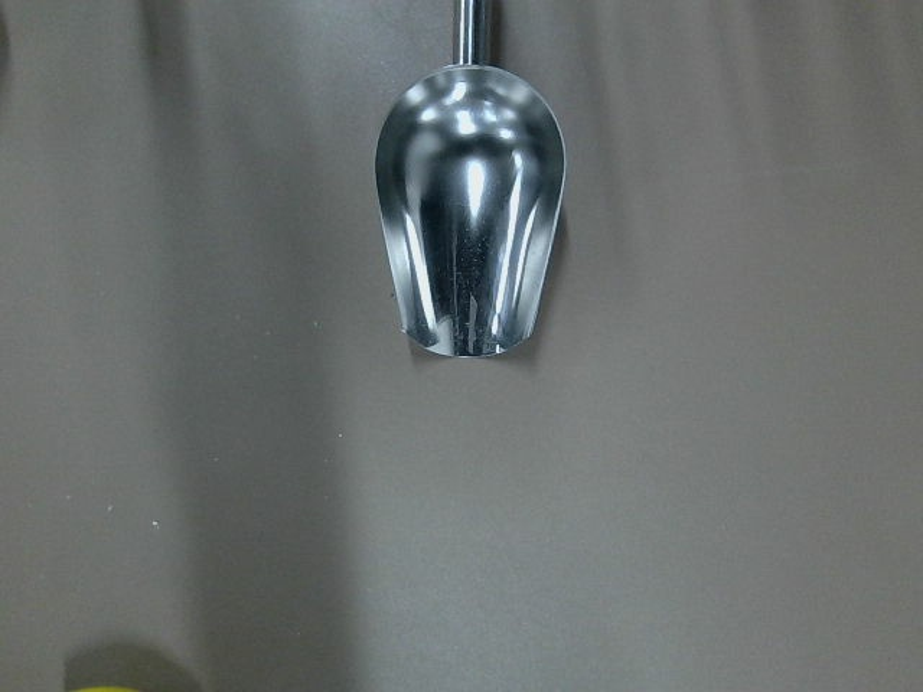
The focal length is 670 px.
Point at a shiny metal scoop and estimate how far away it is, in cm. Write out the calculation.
Location: (469, 162)
Endpoints: (377, 178), (563, 178)
Size in the image = 563 - 377 = 186 px
Physical size ≈ 9.4 cm
Depth = focal length × physical size / size in the image = 670 × 9.4 / 186 = 33.9 cm
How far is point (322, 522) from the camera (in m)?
0.37
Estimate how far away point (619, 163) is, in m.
0.37
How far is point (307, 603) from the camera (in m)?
0.37
